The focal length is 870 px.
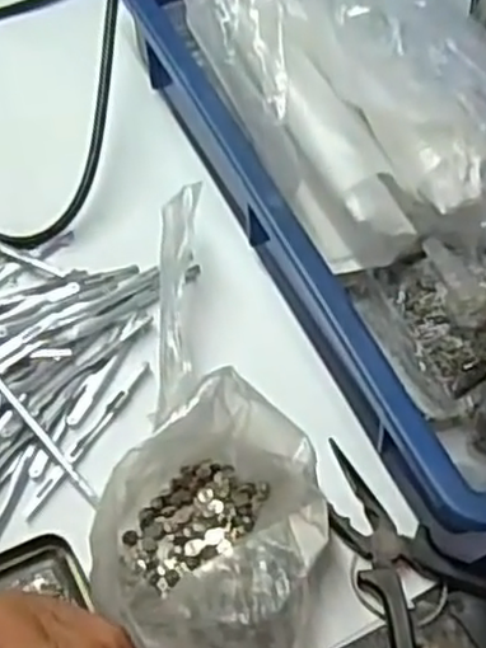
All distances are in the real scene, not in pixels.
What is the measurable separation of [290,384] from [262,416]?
80 millimetres

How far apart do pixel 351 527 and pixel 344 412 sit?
0.227ft

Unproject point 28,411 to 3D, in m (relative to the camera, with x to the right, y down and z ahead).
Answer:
(-0.111, 0.045, 0.449)

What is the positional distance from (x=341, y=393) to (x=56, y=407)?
0.152 metres

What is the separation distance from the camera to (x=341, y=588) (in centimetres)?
41.3

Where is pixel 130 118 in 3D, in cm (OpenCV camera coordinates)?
(-7.5, -13.5, 58.1)

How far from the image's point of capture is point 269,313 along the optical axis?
1.657 feet

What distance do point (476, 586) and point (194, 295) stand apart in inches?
8.80

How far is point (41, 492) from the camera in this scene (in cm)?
43.4

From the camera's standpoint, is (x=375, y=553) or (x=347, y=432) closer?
(x=375, y=553)

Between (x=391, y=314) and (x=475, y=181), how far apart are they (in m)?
0.081

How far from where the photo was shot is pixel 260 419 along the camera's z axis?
1.320 ft

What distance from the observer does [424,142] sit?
45.9 cm

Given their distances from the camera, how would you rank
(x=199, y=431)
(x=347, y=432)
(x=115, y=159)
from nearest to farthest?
(x=199, y=431), (x=347, y=432), (x=115, y=159)

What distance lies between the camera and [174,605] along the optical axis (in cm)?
38.9

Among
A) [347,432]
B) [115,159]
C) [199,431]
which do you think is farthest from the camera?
[115,159]

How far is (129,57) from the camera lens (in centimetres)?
60.7

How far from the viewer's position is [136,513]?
424 millimetres

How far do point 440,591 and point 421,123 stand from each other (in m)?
0.234

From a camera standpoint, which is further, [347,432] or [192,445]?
[347,432]

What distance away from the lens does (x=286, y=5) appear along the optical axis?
0.446 m

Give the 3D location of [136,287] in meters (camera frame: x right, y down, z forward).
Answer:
(-0.062, -0.021, 0.510)
